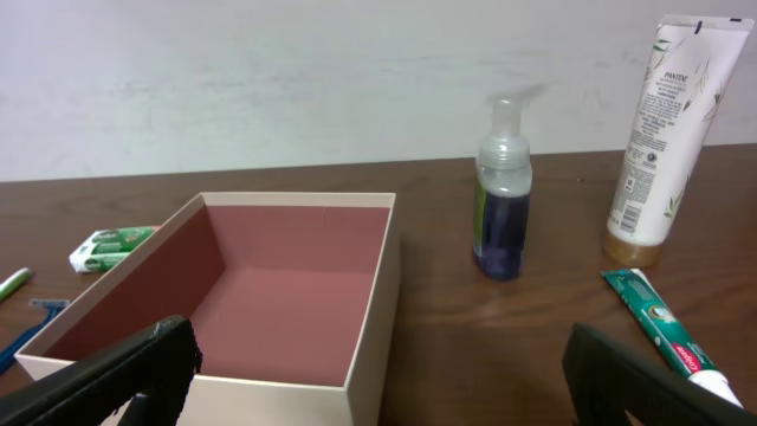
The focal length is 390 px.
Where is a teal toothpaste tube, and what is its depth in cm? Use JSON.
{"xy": [681, 353], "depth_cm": 25.6}
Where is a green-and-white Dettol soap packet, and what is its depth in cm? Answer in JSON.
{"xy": [109, 246], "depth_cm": 41.0}
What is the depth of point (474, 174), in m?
0.554
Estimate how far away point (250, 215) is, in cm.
36.4
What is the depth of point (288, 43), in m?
0.533
